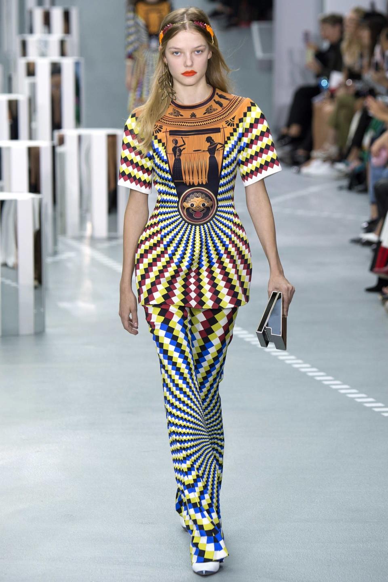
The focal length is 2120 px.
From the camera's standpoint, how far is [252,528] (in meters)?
5.35

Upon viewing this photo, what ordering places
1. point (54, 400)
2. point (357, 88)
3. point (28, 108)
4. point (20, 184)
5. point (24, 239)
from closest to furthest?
point (54, 400)
point (24, 239)
point (20, 184)
point (28, 108)
point (357, 88)

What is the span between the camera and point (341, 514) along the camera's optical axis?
5.50 meters

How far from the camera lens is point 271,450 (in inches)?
256

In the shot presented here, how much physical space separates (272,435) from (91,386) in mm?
1325

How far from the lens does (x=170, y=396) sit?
4879mm

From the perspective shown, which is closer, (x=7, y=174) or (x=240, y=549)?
(x=240, y=549)

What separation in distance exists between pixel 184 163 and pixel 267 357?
4.19m

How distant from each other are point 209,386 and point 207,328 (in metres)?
0.19

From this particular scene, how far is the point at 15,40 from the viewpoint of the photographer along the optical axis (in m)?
32.3

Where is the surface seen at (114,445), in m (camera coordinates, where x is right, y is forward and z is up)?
(-0.25, 6.59, -0.48)

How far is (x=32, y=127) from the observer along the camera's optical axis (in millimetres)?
19469

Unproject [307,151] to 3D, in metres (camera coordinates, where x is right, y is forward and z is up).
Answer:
(1.36, 25.37, 1.67)

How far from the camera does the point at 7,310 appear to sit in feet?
31.1

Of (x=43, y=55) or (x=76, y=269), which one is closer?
(x=76, y=269)

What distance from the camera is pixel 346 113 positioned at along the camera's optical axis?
22281 mm

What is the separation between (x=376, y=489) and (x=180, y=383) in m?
1.19

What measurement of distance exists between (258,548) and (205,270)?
0.73m

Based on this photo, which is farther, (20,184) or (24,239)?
(20,184)

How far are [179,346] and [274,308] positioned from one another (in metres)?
0.24

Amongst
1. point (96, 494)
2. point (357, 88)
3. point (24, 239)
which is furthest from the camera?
point (357, 88)

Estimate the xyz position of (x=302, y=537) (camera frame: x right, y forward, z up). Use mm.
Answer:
(266, 5203, -606)

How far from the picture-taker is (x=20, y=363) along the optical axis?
8625mm
